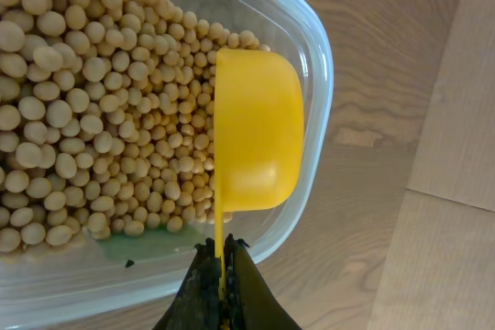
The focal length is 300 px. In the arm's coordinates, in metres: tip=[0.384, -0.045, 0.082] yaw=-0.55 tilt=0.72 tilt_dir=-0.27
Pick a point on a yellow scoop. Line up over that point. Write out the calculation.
Yellow scoop: at (258, 92)
Where the gripper would land: (161, 235)
Offset right in the image ≈ 0.018 m
Offset up in the image ≈ 0.055 m
Image right, in the arm's axes = (cos(yaw), sin(yaw)) = (cos(-0.55), sin(-0.55)) = (0.853, -0.523)
Image up, in the arm's axes = (-sin(yaw), cos(yaw)) = (0.523, 0.853)
Move = offset right · image right + offset up · image up = 0.018 · (0.853, -0.523) + 0.055 · (0.523, 0.853) = (0.044, 0.038) m
Target = tip + move = (0.384, -0.045) + (0.044, 0.038) = (0.428, -0.007) m
Distance to move = √(0.044² + 0.038²) = 0.058 m
Already lined up (within 0.02 m)? 0.058 ≥ 0.02, so no
